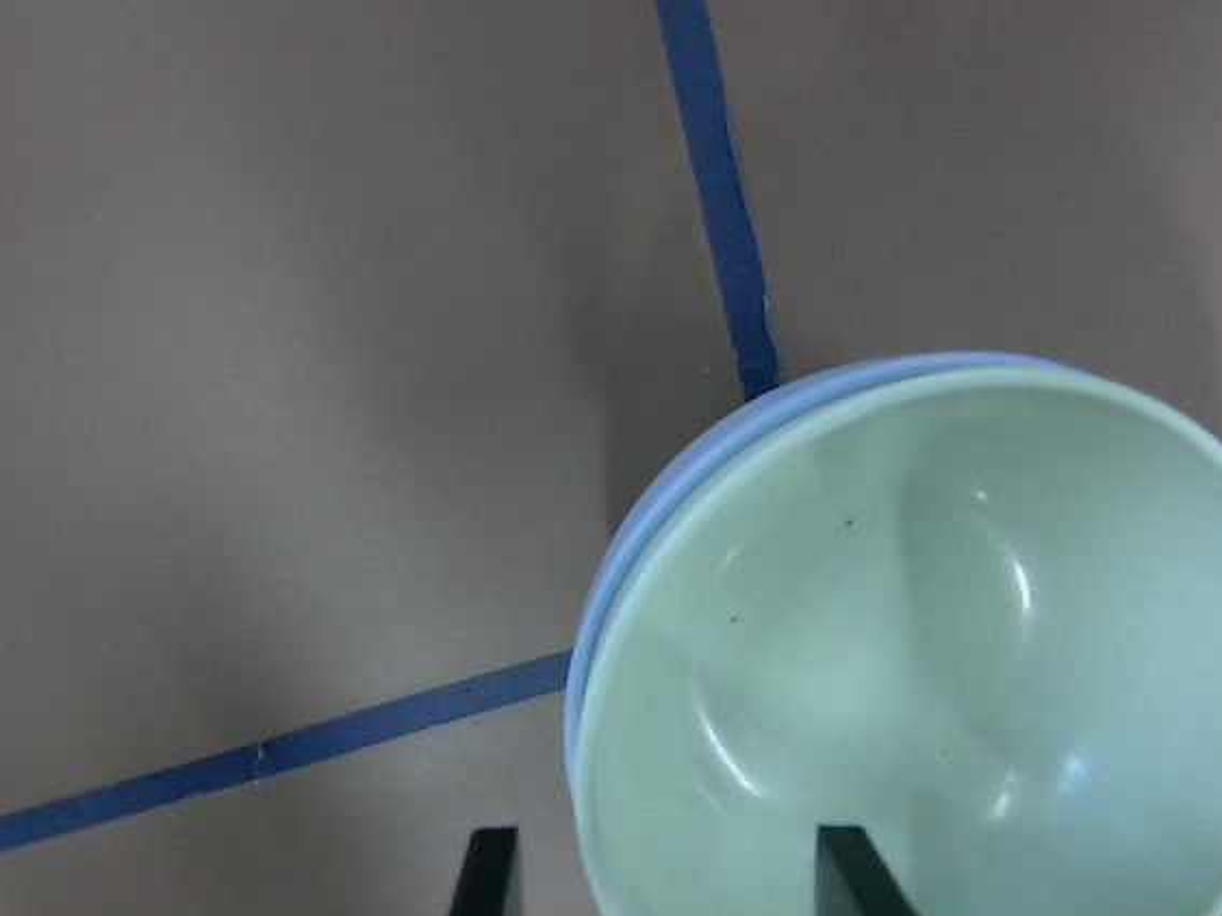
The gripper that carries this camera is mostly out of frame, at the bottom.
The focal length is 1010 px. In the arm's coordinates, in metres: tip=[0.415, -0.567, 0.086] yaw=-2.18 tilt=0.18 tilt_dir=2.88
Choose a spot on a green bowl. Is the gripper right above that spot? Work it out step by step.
Green bowl: pixel (966, 619)
Where the gripper would land: (620, 659)
Offset right in the image ≈ 0.078 m
Offset up in the image ≈ 0.014 m
Image right, in the arm's axes = (cos(yaw), sin(yaw)) = (cos(-2.18), sin(-2.18)) = (-0.572, -0.820)
Image up, in the arm's axes = (-sin(yaw), cos(yaw)) = (0.820, -0.572)
Move = offset right × image right + offset up × image up = 0.078 × (-0.572, -0.820) + 0.014 × (0.820, -0.572) = (-0.033, -0.072) m
New position = tip + move = (0.415, -0.567) + (-0.033, -0.072) = (0.382, -0.639) m
Length of the move = √((-0.033)² + (-0.072)²) = 0.079 m
Lined up (within 0.02 m)? 0.079 ≥ 0.02, so no
